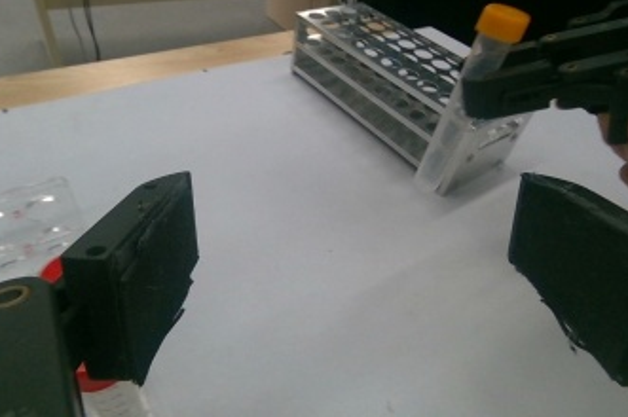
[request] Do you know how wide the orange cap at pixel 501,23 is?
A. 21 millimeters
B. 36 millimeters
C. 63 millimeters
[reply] A. 21 millimeters
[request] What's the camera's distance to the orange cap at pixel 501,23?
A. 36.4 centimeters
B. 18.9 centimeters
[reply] B. 18.9 centimeters
